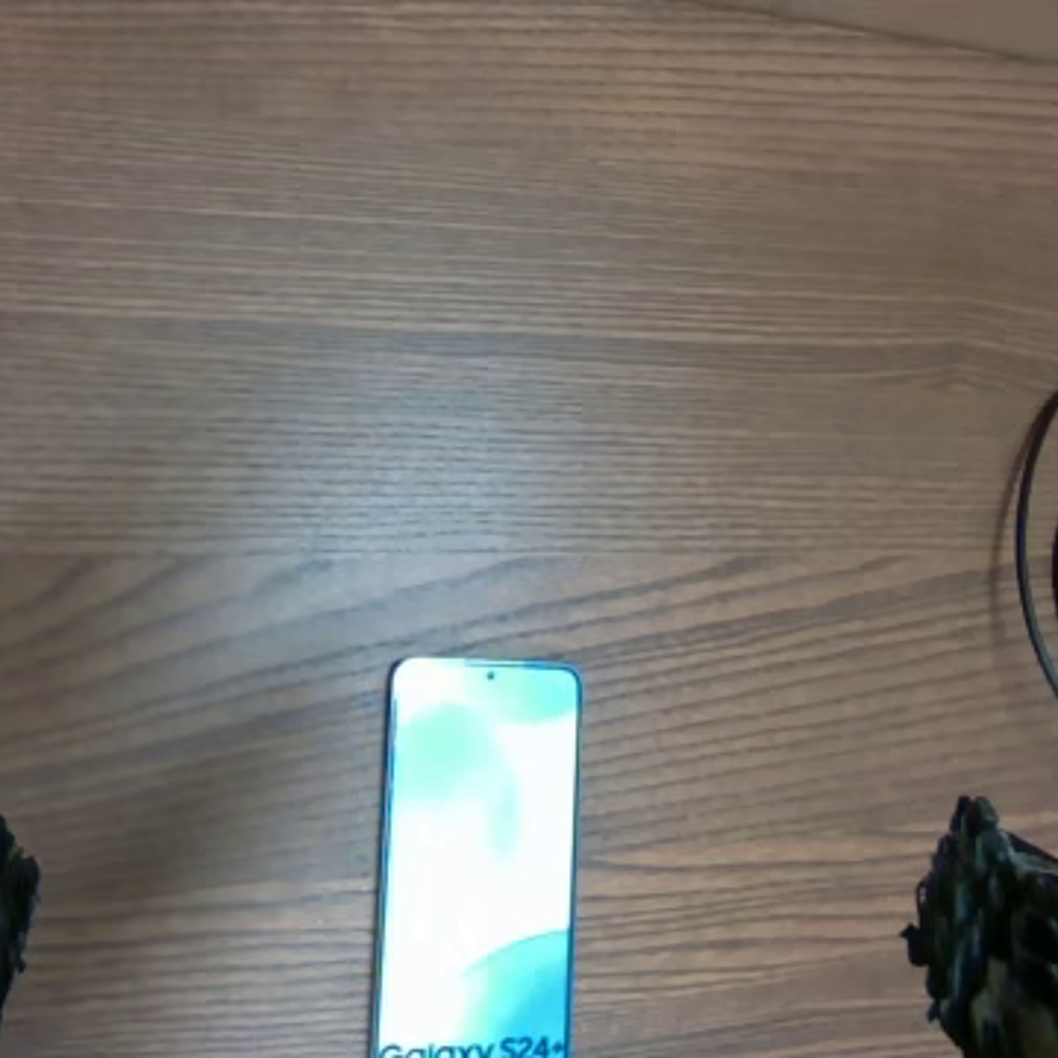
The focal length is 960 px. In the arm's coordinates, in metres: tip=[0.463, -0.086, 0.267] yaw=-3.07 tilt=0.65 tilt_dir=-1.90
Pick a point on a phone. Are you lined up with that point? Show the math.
Phone: at (483, 715)
Spot straight below the gripper: (280, 714)
Gap right in the picture ≈ 0.075 m
Gap up in the picture ≈ 0.000 m
Picture right, in the arm's axes = (cos(yaw), sin(yaw)) = (cos(-3.07), sin(-3.07)) = (-0.997, -0.072)
Picture up, in the arm's axes = (-sin(yaw), cos(yaw)) = (0.072, -0.997)
Move = gap right × picture right + gap up × picture up = 0.075 × (-0.997, -0.072) + 0.000 × (0.072, -0.997) = (-0.075, -0.005) m
New position = tip + move = (0.463, -0.086) + (-0.075, -0.005) = (0.388, -0.091) m
Distance to move = √((-0.075)² + (-0.005)²) = 0.075 m
Lined up (within 0.02 m)? 0.075 ≥ 0.02, so no
